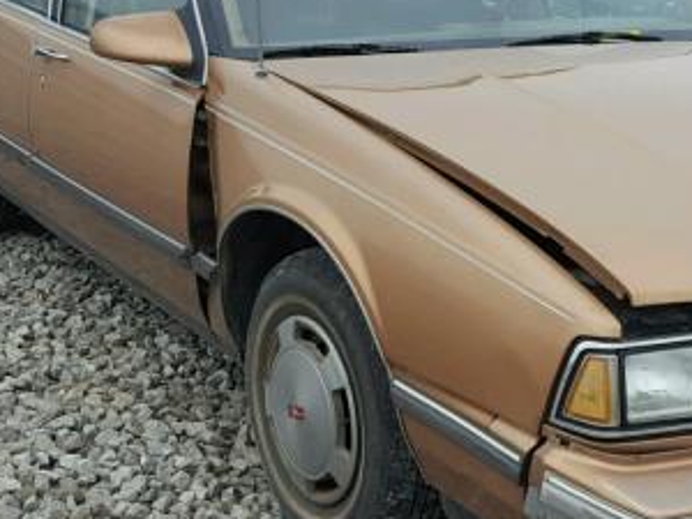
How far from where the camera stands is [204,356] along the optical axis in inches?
175

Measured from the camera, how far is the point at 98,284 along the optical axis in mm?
5112

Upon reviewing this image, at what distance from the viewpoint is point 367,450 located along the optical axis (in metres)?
2.94

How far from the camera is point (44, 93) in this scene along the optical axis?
4401 mm

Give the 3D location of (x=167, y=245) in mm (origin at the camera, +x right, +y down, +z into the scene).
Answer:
(-463, -37, 3699)

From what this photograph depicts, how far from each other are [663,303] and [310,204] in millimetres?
955

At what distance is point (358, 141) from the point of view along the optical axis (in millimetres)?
2924

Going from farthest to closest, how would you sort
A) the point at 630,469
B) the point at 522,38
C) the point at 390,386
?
the point at 522,38
the point at 390,386
the point at 630,469

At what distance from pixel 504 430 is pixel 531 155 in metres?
0.60

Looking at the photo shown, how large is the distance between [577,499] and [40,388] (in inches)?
92.5

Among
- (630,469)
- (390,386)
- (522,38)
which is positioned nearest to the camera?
(630,469)

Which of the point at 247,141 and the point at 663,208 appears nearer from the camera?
the point at 663,208

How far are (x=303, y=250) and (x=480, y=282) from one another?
0.79 m

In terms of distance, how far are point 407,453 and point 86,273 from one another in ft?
8.57

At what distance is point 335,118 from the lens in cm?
304

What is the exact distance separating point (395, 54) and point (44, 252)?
2.42 metres

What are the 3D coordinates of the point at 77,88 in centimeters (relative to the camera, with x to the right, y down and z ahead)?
(-78, -50, 416)

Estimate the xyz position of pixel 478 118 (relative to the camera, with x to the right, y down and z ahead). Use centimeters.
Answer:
(28, -30, 296)

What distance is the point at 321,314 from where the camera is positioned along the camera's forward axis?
3002 mm

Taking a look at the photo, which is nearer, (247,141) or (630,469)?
(630,469)

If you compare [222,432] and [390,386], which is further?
[222,432]

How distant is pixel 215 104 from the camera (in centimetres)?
342

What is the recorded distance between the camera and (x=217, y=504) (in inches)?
140
